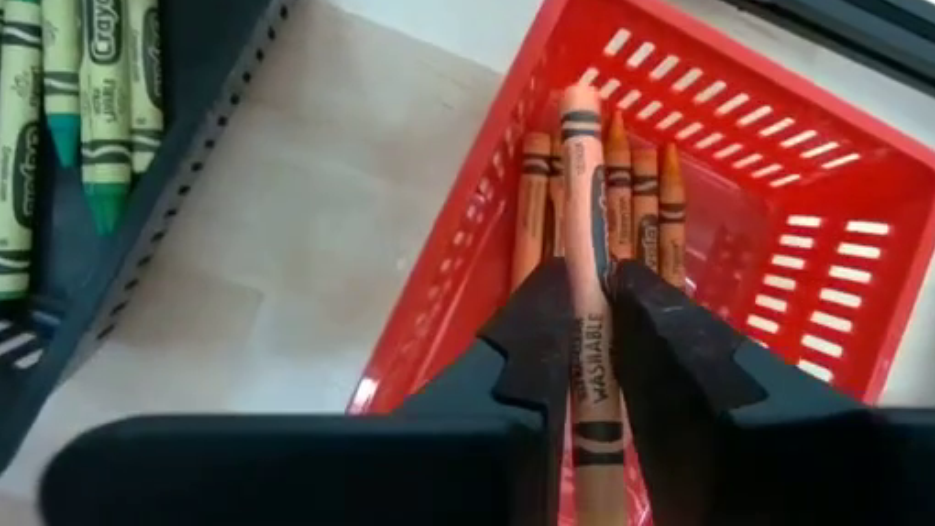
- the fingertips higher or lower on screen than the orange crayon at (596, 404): higher
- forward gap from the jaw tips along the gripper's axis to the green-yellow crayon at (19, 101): 6 centimeters
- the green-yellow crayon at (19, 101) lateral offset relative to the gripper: 15 centimeters to the left
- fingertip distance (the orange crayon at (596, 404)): 2 centimeters
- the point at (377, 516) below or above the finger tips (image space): below
